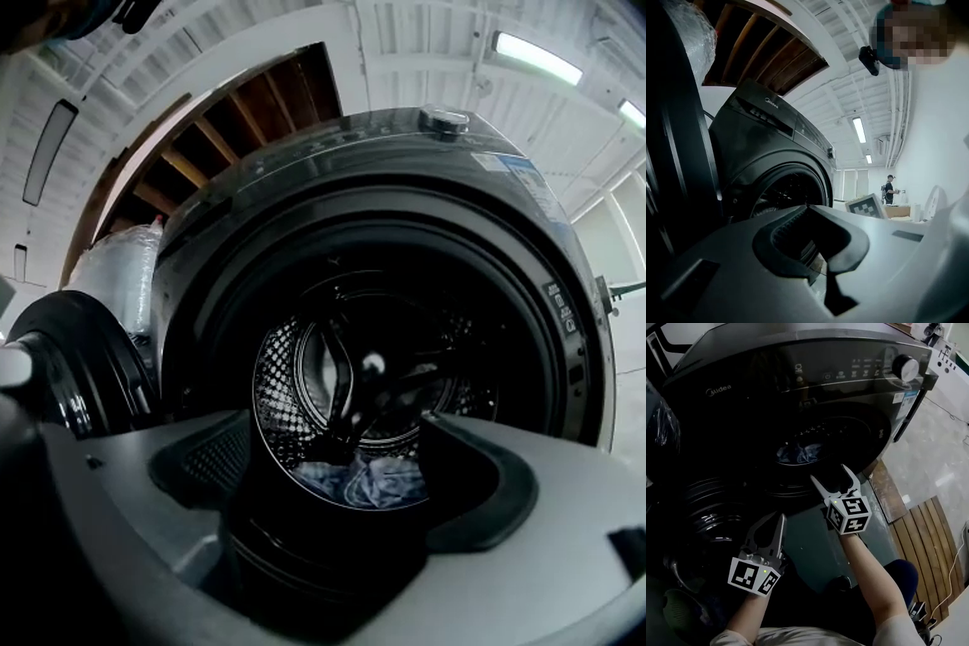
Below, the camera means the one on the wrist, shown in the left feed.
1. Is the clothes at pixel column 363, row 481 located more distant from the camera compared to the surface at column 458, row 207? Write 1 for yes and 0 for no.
1
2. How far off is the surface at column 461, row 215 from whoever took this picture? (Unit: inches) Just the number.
5
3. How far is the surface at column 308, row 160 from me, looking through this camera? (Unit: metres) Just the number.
0.17
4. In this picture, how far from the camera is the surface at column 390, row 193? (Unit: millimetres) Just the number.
154
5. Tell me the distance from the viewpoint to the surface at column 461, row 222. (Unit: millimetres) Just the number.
133
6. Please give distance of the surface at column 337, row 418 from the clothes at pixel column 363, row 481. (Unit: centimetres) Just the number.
35
